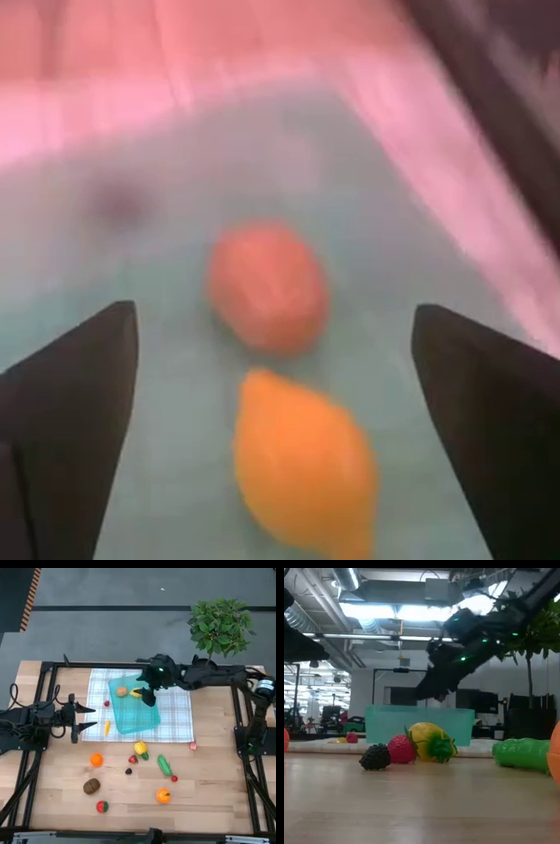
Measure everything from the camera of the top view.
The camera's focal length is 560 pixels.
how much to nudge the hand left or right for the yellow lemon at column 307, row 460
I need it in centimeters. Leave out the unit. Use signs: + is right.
1.7
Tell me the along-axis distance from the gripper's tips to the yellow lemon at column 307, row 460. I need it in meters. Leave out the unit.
0.037
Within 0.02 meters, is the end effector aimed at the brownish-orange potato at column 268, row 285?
no
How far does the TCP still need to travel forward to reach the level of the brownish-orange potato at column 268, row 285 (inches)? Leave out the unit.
3.6
